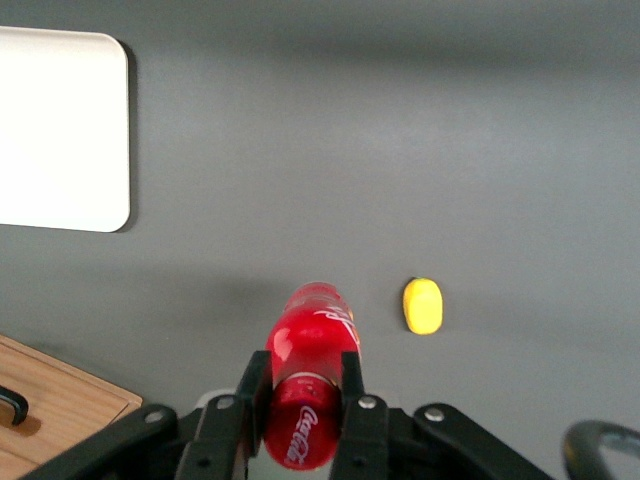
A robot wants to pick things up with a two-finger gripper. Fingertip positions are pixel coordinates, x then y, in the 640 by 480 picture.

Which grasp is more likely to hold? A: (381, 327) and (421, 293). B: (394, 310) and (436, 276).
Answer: B

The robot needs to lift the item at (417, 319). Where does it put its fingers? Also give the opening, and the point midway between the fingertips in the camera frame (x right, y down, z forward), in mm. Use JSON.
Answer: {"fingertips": [[395, 303], [444, 301]], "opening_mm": 70, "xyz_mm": [135, 89, 545]}

